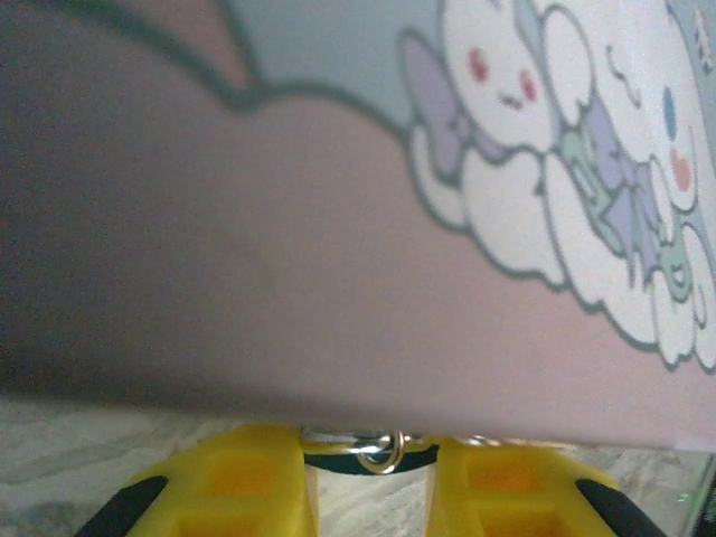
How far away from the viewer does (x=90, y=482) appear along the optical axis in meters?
0.081

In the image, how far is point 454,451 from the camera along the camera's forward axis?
71 millimetres

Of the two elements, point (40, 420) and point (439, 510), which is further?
point (40, 420)

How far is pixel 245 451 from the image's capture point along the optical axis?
71 mm

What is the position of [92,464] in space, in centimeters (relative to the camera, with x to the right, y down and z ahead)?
(-5.1, 3.7, 8.1)

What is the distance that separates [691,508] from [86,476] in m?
0.408

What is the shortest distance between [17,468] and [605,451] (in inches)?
9.92

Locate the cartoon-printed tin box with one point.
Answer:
[336, 281]

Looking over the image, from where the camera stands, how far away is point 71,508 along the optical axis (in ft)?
0.258

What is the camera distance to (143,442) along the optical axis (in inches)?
3.43

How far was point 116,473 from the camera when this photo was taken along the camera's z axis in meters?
0.084

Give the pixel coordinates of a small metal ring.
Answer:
(380, 452)

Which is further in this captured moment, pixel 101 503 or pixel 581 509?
pixel 101 503

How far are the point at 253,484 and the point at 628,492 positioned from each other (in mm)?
265

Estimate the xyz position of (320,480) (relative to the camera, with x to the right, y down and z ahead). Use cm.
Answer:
(-0.6, 3.0, 6.2)

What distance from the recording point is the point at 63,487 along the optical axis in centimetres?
7.8

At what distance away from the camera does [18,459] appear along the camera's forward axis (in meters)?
0.074
